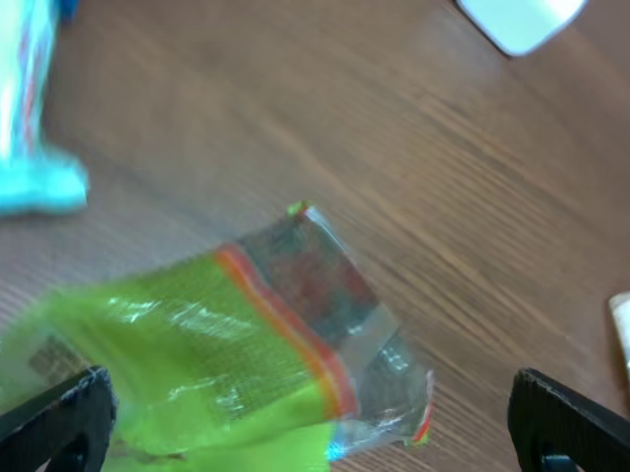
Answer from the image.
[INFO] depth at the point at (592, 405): 7.4 cm
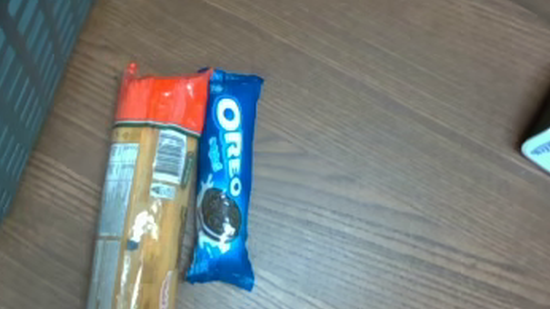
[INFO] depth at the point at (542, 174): 54.9 cm
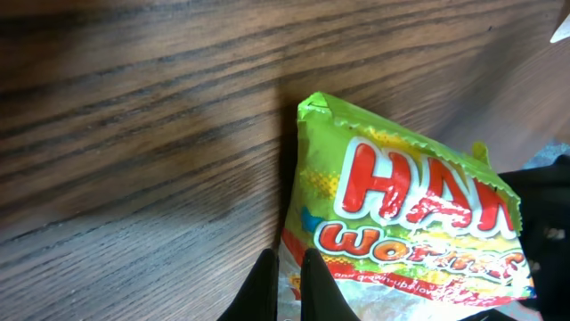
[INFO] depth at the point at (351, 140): 8.1 cm
